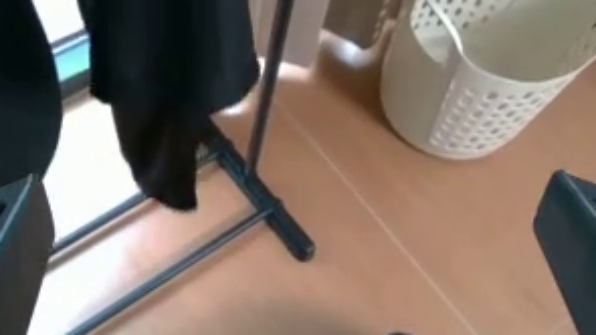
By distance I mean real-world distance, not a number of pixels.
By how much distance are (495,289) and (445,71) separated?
18.36 inches

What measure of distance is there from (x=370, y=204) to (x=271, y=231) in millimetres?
229

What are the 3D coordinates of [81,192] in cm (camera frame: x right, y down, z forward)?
(-44.8, 5.3, 133.3)

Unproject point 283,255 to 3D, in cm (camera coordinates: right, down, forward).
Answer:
(-3.2, 18.1, 134.0)

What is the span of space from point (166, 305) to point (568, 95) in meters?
1.102

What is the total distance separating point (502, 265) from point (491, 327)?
0.478 feet

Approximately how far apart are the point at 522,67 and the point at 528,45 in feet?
0.168

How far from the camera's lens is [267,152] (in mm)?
1469

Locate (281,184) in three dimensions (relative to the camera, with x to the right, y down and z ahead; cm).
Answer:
(-3.8, 3.9, 143.0)

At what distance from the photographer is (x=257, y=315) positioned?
1.260m

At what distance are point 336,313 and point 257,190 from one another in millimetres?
303

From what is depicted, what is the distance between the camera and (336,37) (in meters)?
1.665

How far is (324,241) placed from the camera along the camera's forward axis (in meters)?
1.372

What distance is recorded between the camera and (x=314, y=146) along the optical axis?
149.7 cm

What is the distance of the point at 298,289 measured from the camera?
1.305m

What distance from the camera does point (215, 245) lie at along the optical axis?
1304mm

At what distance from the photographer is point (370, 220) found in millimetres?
1414

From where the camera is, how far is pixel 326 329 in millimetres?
1265
